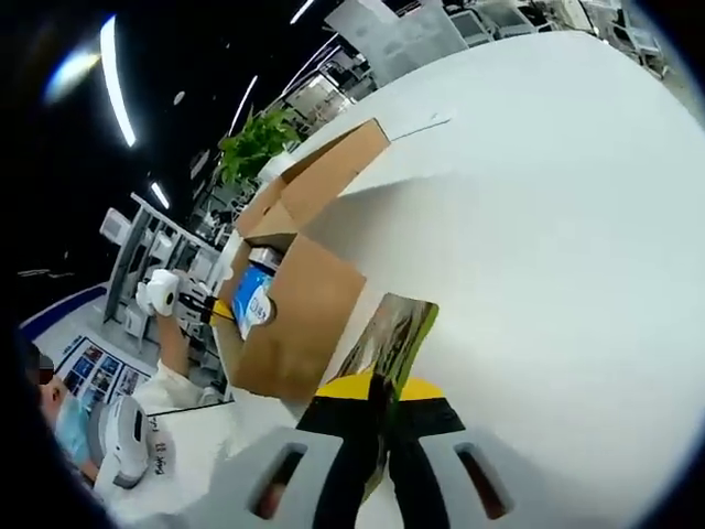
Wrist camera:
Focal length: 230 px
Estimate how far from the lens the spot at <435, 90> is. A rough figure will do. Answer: 40 centimetres
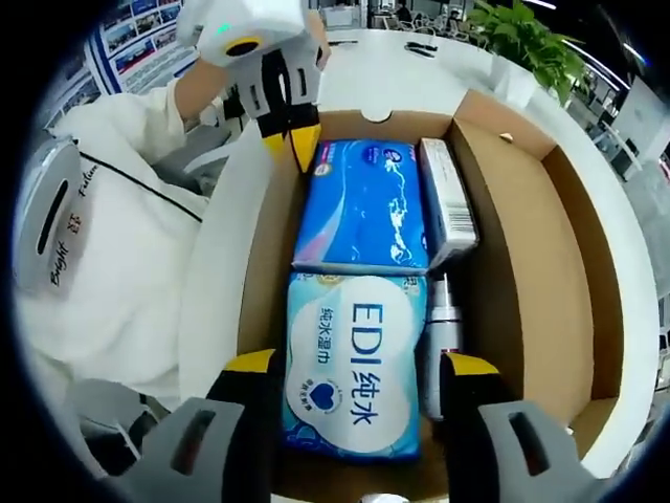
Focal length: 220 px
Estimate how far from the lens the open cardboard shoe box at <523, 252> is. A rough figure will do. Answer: 11 centimetres
